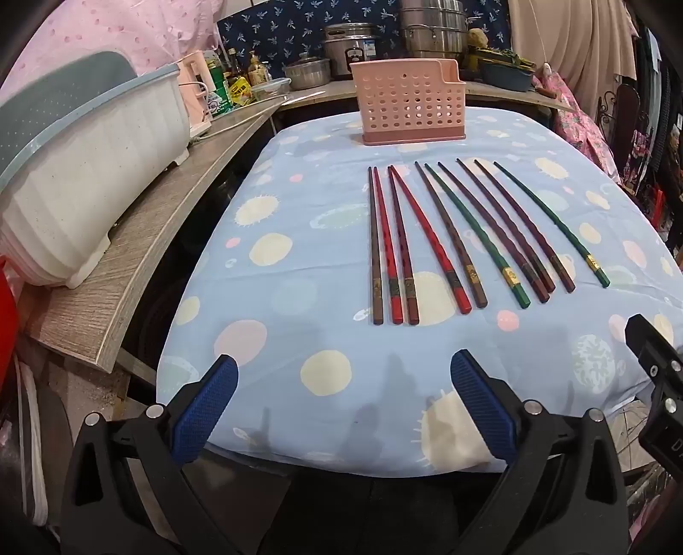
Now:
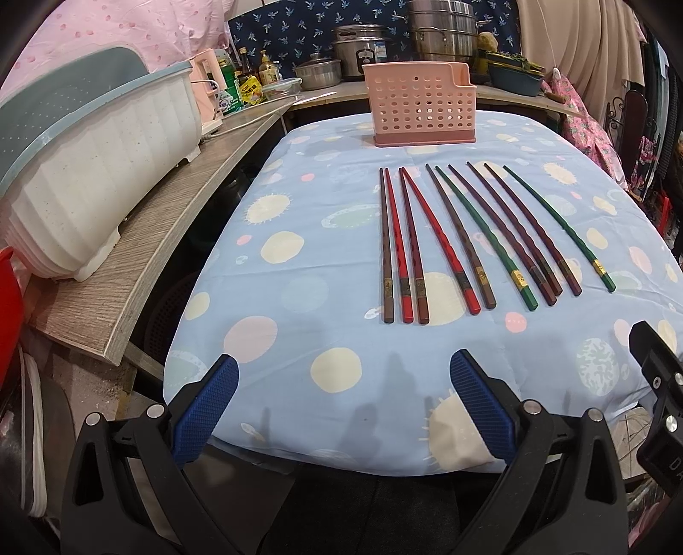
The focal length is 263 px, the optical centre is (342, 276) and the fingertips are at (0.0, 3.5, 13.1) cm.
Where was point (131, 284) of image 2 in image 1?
[121, 291]
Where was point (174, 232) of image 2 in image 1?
[163, 237]
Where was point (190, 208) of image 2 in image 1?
[178, 212]
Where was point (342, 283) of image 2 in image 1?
[331, 284]
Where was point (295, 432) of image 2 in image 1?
[291, 435]
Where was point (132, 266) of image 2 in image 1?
[122, 272]
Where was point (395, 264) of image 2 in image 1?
[384, 265]
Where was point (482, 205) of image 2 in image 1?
[472, 203]
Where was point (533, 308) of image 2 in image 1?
[525, 306]
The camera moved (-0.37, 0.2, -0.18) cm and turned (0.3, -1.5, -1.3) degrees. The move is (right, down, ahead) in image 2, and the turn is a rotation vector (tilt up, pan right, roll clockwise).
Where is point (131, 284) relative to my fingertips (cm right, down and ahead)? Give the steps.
Same point in image 1: (121, 291)
Lens distortion: too large to triangulate
Depth ≈ 18.2 cm
Right of the camera ≈ -19.2 cm
Down from the camera ≈ 0.8 cm
From the fingertips = (right, down, depth) − fingertips = (-19.2, 0.8, 18.2) − (0.0, 3.5, 13.1) = (-19.2, -2.7, 5.1) cm
Would closing now pinch that exact spot? no
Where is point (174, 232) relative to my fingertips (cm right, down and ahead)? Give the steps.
Same point in image 1: (163, 237)
Lens distortion: too large to triangulate
Depth ≈ 23.2 cm
Right of the camera ≈ -17.5 cm
Down from the camera ≈ -4.6 cm
From the fingertips = (right, down, depth) − fingertips = (-17.5, -4.6, 23.2) − (0.0, 3.5, 13.1) = (-17.5, -8.1, 10.1) cm
Would closing now pinch that exact spot? no
